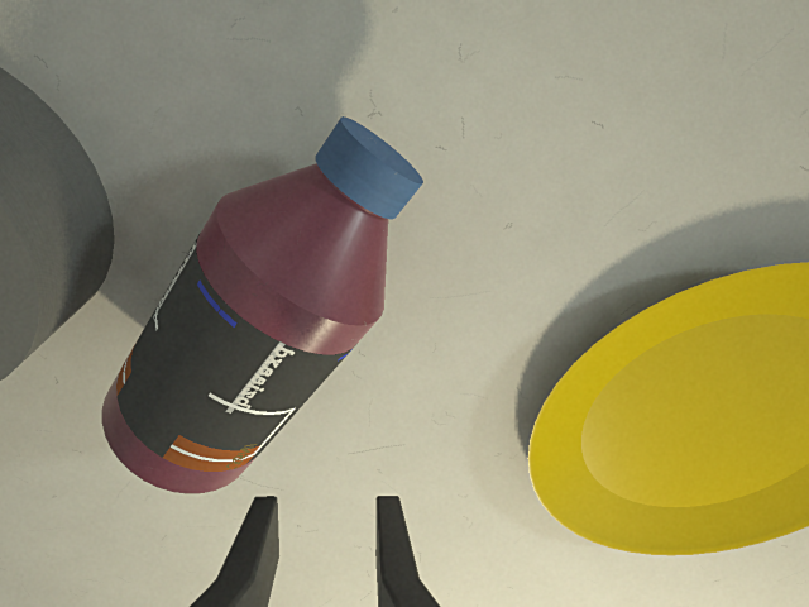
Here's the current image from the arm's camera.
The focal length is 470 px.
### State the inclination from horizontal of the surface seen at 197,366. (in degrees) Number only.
21

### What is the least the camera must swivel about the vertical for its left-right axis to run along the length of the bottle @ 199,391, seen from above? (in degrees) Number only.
52

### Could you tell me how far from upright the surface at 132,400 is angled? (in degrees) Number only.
46

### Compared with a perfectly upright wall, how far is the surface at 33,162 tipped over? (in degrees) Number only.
0

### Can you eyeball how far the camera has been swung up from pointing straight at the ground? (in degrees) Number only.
30

